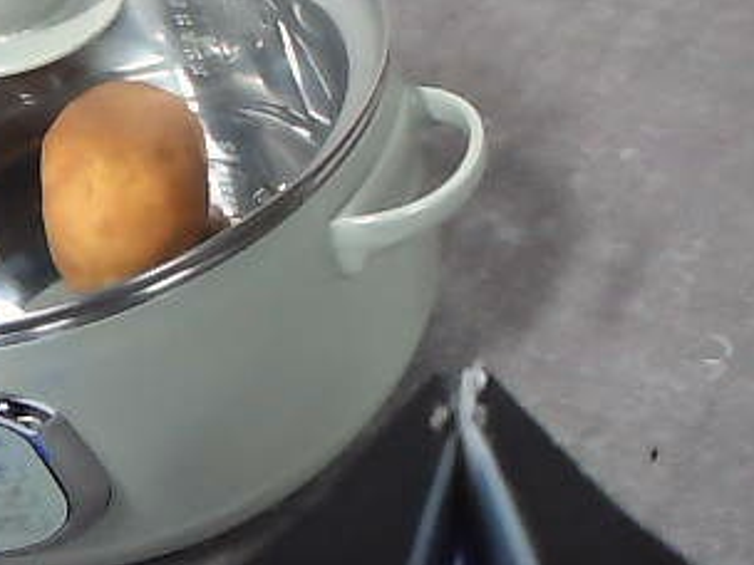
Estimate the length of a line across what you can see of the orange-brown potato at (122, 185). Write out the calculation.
Real size ≈ 5.8 cm
Opposite edges: (40, 191), (205, 179)
Size in the image = √((205 − 40)² + (191 − 179)²) = 165 px
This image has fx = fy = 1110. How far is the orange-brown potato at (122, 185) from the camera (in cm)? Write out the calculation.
Distance from the camera = focal length × real size / size in the image = 1110 × 5.8 / 165 = 39.0 cm
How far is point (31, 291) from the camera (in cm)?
47.1
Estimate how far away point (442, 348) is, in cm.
45.9
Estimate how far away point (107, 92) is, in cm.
42.5
